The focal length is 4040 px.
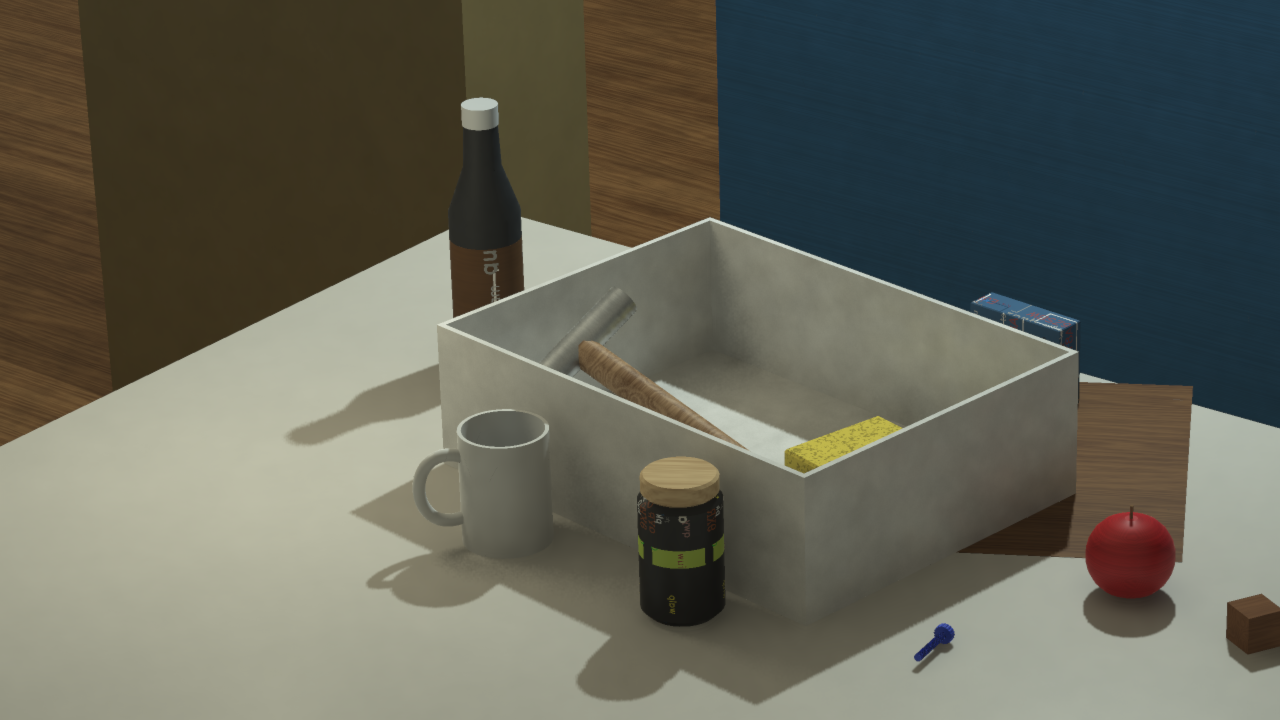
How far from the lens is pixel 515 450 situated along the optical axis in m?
3.013

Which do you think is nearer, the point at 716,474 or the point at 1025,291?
the point at 716,474

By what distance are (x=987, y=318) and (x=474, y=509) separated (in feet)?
1.611

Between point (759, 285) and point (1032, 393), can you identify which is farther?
point (759, 285)

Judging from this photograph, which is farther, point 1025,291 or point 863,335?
point 1025,291

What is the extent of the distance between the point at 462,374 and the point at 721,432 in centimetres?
21.9

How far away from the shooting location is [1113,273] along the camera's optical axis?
3724mm

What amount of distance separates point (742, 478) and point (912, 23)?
942mm

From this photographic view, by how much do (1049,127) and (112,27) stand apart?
155.9cm

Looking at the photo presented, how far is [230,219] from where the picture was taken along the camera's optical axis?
486.6cm

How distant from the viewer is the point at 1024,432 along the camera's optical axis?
10.023ft

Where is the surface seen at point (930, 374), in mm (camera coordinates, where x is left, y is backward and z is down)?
(-230, -3196, 11)

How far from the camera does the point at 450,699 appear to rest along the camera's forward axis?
2.852m

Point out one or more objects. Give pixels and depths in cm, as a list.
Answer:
- bottle (483, 217): 329.4 cm
- bolt (941, 636): 289.8 cm

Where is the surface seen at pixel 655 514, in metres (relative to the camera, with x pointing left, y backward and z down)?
(-0.011, -2.904, 0.111)

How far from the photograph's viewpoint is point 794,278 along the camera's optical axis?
129.12 inches

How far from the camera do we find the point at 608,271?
10.717ft

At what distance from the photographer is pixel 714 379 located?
10.918 feet
